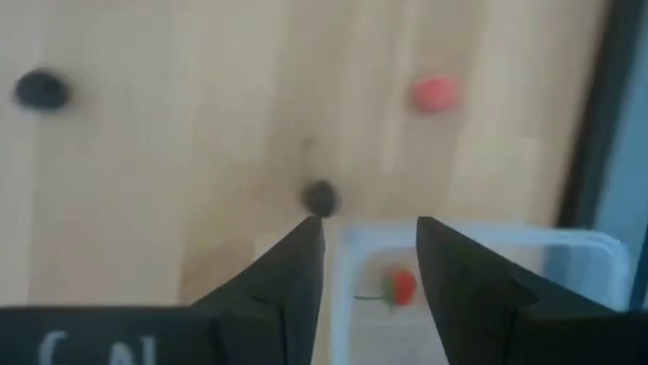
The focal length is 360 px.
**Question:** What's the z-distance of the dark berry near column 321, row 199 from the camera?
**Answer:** It's about 9.6 in away.

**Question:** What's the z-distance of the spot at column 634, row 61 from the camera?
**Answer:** It's about 10.2 in away.

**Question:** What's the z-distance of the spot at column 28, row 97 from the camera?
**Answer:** It's about 8.1 in away.

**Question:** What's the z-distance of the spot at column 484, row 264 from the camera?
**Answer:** It's about 2.8 in away.

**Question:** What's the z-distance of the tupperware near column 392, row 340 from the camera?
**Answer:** It's about 11.1 in away.

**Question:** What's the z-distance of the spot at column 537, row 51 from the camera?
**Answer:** It's about 10.3 in away.

